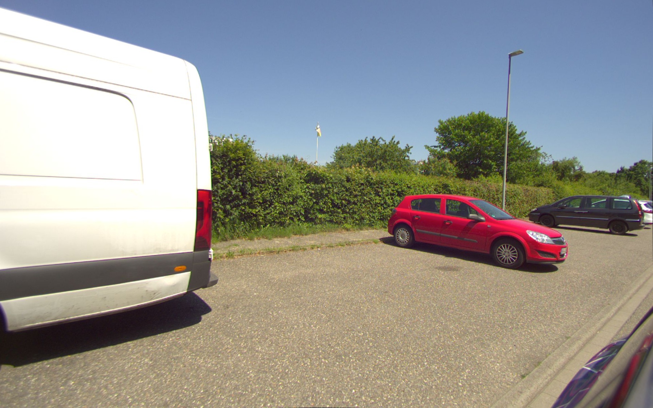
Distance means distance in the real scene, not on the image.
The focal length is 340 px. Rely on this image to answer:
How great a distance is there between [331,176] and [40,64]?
8.30m

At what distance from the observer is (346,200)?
11164 mm

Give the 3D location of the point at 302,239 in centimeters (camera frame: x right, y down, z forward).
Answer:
(-51, 100, 879)

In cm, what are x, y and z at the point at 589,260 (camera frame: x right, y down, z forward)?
(657, 143, 830)

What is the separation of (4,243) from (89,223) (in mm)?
507

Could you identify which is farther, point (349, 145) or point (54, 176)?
point (349, 145)

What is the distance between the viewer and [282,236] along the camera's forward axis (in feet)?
29.3

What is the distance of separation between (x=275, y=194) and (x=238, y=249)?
2.54 m

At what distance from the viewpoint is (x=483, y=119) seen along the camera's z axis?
109 ft

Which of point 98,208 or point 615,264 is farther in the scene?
point 615,264

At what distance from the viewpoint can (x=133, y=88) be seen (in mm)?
2888

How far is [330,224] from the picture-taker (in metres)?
10.6

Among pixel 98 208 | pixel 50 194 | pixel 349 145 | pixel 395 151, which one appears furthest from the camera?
pixel 349 145

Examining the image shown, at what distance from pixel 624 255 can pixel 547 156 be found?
40.3 metres

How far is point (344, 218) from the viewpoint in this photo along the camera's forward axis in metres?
11.2

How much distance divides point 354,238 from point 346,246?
104 centimetres

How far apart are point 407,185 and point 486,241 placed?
5678mm

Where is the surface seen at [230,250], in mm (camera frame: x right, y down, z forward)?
(-1863, 990, 6888)

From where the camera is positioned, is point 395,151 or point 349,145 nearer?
point 395,151

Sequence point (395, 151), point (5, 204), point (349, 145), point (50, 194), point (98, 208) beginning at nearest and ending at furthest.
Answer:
1. point (5, 204)
2. point (50, 194)
3. point (98, 208)
4. point (395, 151)
5. point (349, 145)

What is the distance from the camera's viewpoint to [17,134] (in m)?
2.40

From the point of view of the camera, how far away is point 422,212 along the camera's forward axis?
28.5 feet

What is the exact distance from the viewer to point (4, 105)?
2370 millimetres
